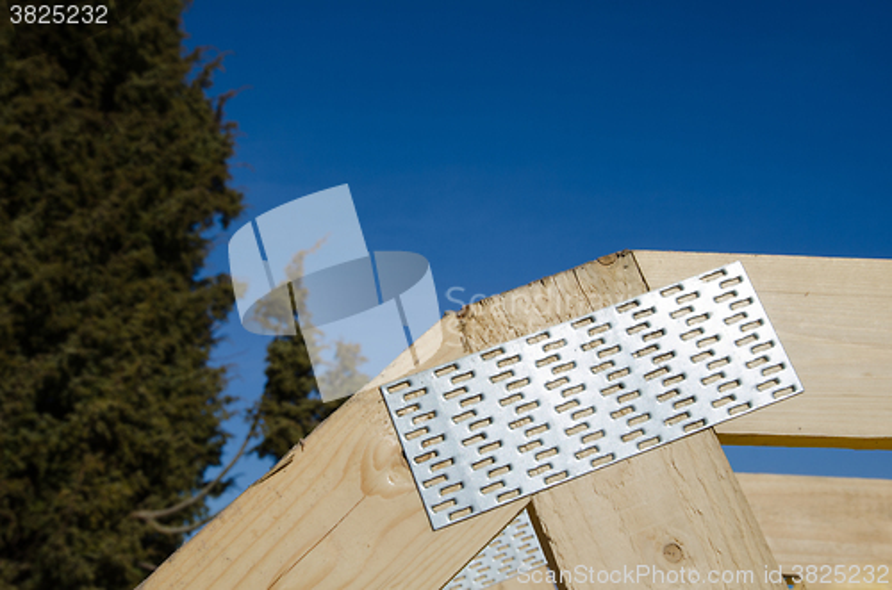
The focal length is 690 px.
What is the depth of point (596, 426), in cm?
35.1
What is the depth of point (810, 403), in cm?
36.4
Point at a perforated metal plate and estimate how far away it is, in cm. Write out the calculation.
Position in the image: (589, 394)
Edge pixels: (407, 458), (771, 327)
Size in pixels = √((771 - 407)² + (458 - 327)²) = 387 px
Actual size ≈ 20.0 cm
Depth = focal length · actual size / size in pixels = 690 · 20.0 / 387 = 35.7 cm
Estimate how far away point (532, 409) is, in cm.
35.3
